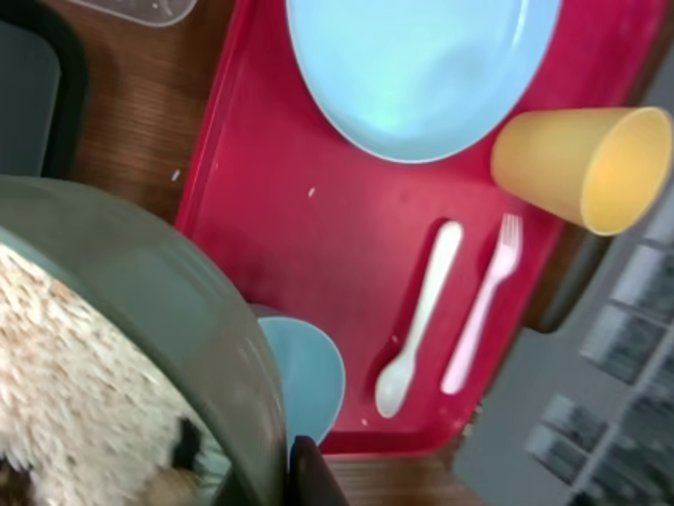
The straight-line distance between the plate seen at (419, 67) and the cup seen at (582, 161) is 11 cm.
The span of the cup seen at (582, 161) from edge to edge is 7 cm.
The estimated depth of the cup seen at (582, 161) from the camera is 28 cm.
